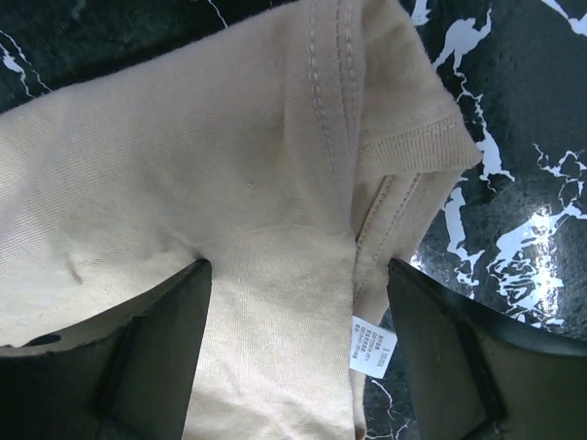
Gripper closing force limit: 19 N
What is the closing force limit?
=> The gripper's closing force limit is 19 N.
From the camera's point of view, which is nearer: the white label at pixel (373, 347) or the point at (547, 67)?
=> point at (547, 67)
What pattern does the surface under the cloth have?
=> It is dark with white, marble-like veins and patches.
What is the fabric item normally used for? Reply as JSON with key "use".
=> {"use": "wearing as clothing"}
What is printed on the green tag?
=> The tag is white, not green.
